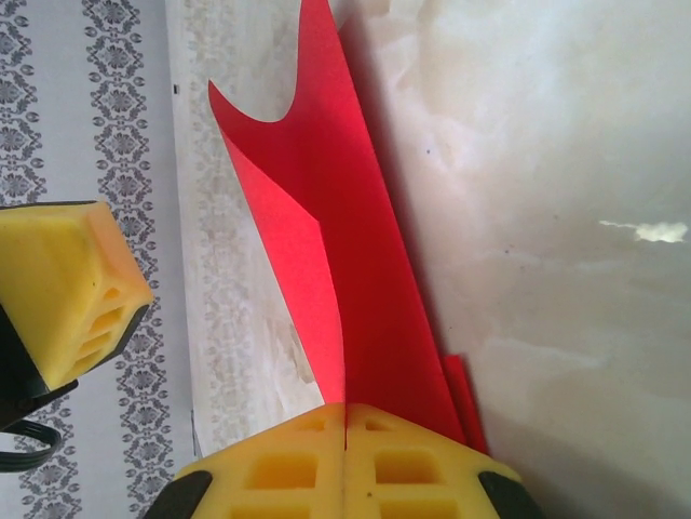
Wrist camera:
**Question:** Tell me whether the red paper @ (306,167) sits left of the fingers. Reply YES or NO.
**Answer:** YES.

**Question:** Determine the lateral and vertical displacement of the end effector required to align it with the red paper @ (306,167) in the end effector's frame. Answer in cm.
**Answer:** Left: 1.1 cm, then up: 4.7 cm.

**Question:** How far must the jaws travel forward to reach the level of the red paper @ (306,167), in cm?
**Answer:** 4.1 cm.

